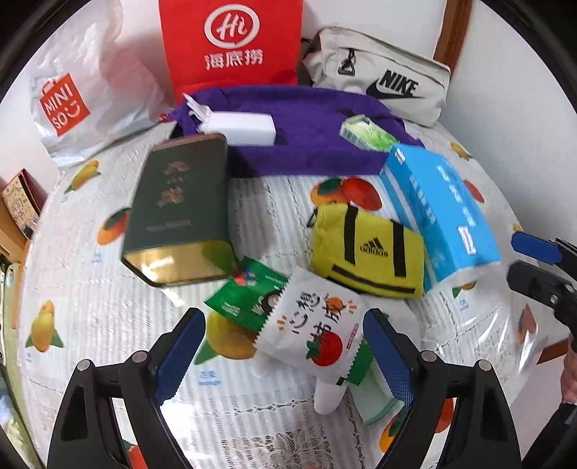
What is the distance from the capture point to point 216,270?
0.160 meters

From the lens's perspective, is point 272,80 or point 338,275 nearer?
point 338,275

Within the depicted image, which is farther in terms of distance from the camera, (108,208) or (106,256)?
(108,208)

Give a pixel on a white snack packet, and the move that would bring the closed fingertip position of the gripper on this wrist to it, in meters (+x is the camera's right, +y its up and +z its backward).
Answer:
(314, 325), offset (0.019, -0.013, -0.004)

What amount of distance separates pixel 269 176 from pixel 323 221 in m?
0.102

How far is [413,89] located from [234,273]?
1.573ft

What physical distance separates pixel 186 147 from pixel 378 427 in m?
0.282

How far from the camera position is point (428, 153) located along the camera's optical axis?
0.650 ft

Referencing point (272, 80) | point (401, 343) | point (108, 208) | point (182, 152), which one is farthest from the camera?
point (272, 80)

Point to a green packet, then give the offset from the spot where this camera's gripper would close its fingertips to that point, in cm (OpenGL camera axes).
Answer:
(249, 299), offset (-2.6, -0.2, -3.0)

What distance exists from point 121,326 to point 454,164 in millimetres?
544

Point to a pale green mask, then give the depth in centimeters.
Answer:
(375, 404), 12.0 centimeters

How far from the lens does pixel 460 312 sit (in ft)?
0.553

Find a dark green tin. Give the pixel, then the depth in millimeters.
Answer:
[180, 209], 131 millimeters

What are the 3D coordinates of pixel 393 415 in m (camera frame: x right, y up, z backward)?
(0.087, -0.131, -0.125)

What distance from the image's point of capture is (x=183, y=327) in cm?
8.7

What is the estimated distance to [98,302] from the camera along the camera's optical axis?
15.2 cm

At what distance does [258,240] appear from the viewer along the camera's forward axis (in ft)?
0.647

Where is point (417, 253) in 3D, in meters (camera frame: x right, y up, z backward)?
(0.117, -0.003, -0.171)

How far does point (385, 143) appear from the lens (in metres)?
0.255

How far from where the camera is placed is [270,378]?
0.140 meters
